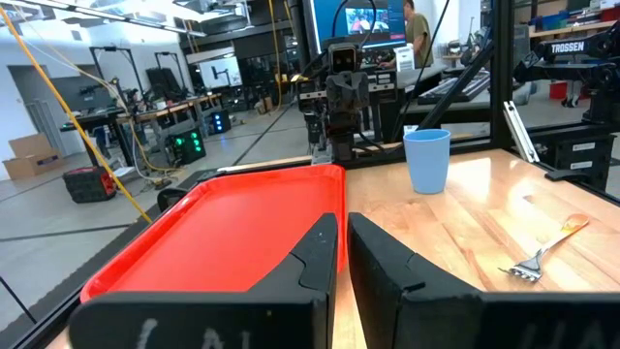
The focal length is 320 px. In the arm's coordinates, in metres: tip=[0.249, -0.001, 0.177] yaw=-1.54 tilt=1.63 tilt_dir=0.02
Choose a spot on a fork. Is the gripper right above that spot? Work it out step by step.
Fork: at (526, 270)
Going straight down, the gripper lands: below the picture
Offset right in the picture ≈ 0.187 m
Offset up in the picture ≈ 0.188 m
Picture right, in the arm's axes = (cos(yaw), sin(yaw)) = (cos(-1.54), sin(-1.54)) = (0.031, -1.000)
Picture up, in the arm's axes = (-sin(yaw), cos(yaw)) = (1.000, 0.031)
Move = offset right × picture right + offset up × picture up = 0.187 × (0.031, -1.000) + 0.188 × (1.000, 0.031) = (0.194, -0.181) m
Goal = tip + move = (0.249, -0.001) + (0.194, -0.181) = (0.443, -0.182) m
Length of the move = √(0.194² + (-0.181)²) = 0.265 m
Lined up (within 0.02 m)? 0.265 ≥ 0.02, so no
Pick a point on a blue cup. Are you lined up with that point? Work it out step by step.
Blue cup: at (427, 142)
Going straight down, the gripper lands: below the picture
Offset right in the picture ≈ 0.165 m
Offset up in the picture ≈ 0.407 m
Picture right, in the arm's axes = (cos(yaw), sin(yaw)) = (cos(-1.54), sin(-1.54)) = (0.031, -1.000)
Picture up, in the arm's axes = (-sin(yaw), cos(yaw)) = (1.000, 0.031)
Move = offset right × picture right + offset up × picture up = 0.165 × (0.031, -1.000) + 0.407 × (1.000, 0.031) = (0.412, -0.152) m
Goal = tip + move = (0.249, -0.001) + (0.412, -0.152) = (0.661, -0.153) m
Length of the move = √(0.412² + (-0.152)²) = 0.439 m
Lined up (within 0.02 m)? 0.439 ≥ 0.02, so no
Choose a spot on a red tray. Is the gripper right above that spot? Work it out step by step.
Red tray: at (214, 245)
Going straight down, the gripper lands: below the picture
Offset right in the picture ≈ -0.200 m
Offset up in the picture ≈ 0.347 m
Picture right, in the arm's axes = (cos(yaw), sin(yaw)) = (cos(-1.54), sin(-1.54)) = (0.031, -1.000)
Picture up, in the arm's axes = (-sin(yaw), cos(yaw)) = (1.000, 0.031)
Move = offset right × picture right + offset up × picture up = -0.200 × (0.031, -1.000) + 0.347 × (1.000, 0.031) = (0.341, 0.211) m
Goal = tip + move = (0.249, -0.001) + (0.341, 0.211) = (0.590, 0.210) m
Length of the move = √(0.341² + 0.211²) = 0.401 m
Lined up (within 0.02 m)? 0.401 ≥ 0.02, so no
